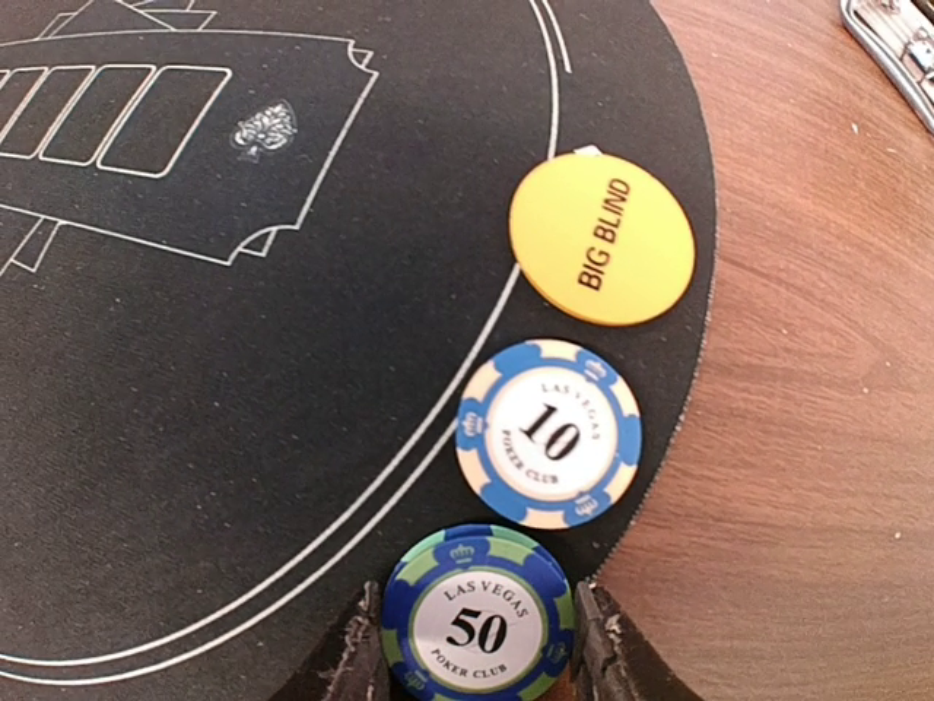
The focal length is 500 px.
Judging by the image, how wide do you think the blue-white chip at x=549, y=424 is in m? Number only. 0.039
